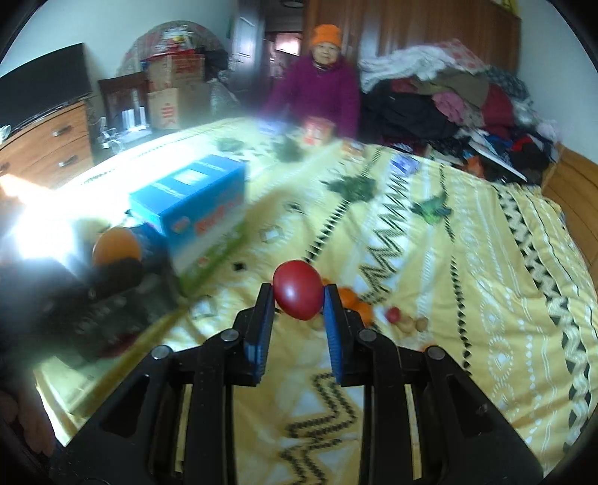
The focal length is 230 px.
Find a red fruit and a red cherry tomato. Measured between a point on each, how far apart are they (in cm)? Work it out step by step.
Red fruit: pixel (393, 313), depth ≈ 31.9 cm
Red cherry tomato: pixel (298, 285), depth ≈ 11.2 cm
Gap in the image plane ≈ 17.7 cm
Depth gap = 31.9 - 11.2 = 20.7 cm
Distance = √(gap in the image plane² + depth gap²) = √(17.7² + 20.7²) = 27.2 cm
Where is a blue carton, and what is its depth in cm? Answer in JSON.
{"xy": [196, 206], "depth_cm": 26.6}
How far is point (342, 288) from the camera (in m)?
0.34
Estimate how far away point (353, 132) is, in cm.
113.7
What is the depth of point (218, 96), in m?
1.64
